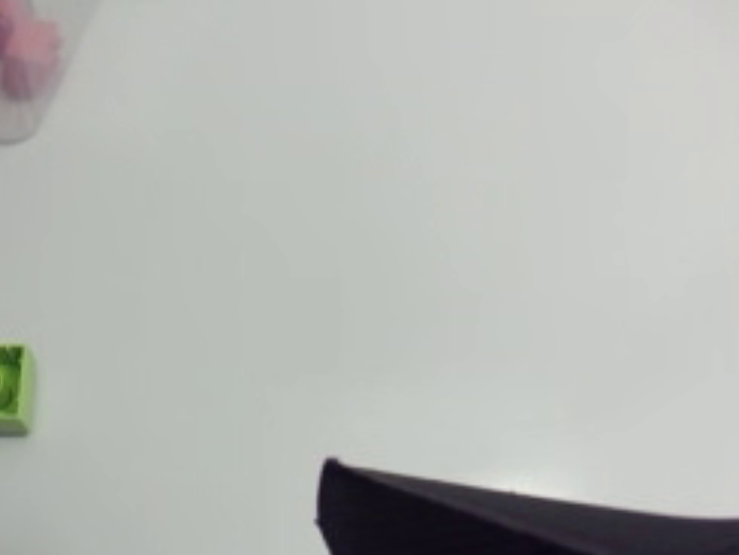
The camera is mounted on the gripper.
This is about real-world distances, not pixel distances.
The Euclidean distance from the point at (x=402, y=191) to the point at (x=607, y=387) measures 13.6 centimeters.
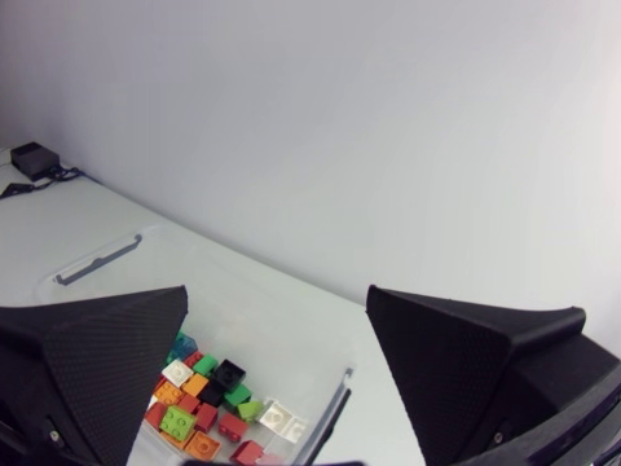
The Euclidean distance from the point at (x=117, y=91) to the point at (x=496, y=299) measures 95.2 centimeters.
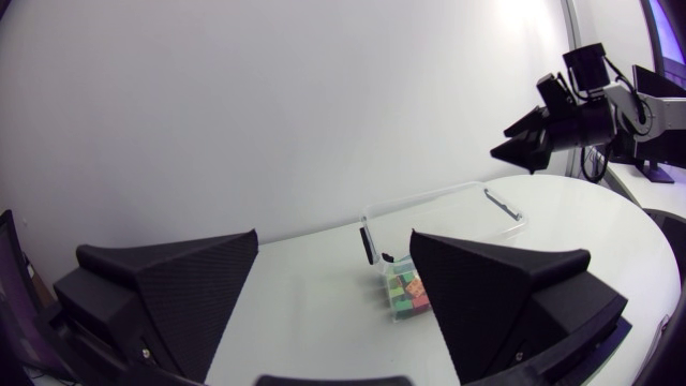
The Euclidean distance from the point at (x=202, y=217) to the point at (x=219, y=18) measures 57.0 centimeters.
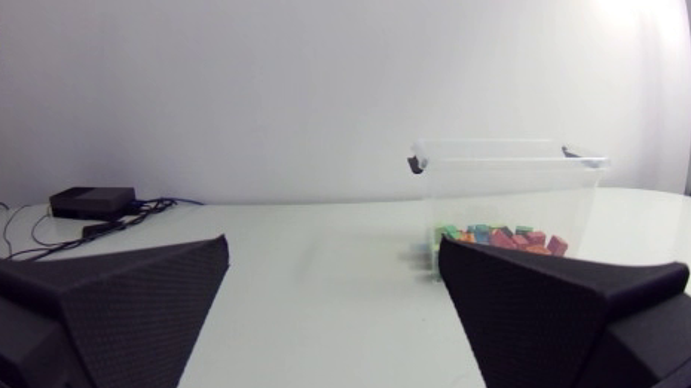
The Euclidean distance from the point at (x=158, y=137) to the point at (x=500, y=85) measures 88.6 centimeters.
